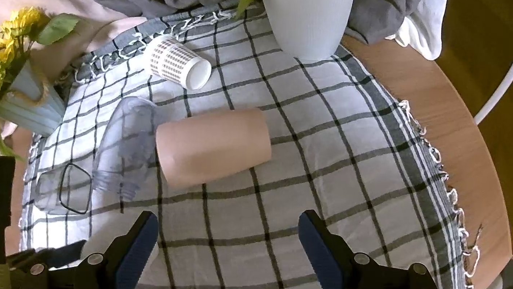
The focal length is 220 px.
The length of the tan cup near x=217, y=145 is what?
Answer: 4.1 inches
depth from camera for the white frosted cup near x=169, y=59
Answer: 11.2 inches
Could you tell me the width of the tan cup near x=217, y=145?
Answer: 2.5 inches
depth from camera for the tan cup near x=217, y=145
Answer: 8.0 inches
